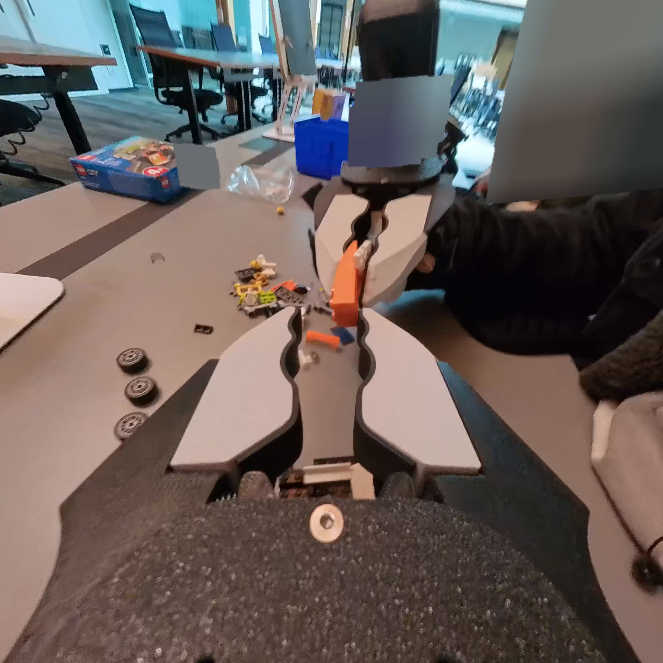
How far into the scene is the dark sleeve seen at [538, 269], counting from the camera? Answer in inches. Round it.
12in
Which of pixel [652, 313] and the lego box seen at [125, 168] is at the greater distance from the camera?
The lego box seen at [125, 168]
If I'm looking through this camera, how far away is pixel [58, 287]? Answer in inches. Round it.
11in
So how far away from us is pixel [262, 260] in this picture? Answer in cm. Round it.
36cm
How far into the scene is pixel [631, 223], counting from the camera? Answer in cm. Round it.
28cm
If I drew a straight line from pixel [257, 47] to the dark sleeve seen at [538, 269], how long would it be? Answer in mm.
6717mm
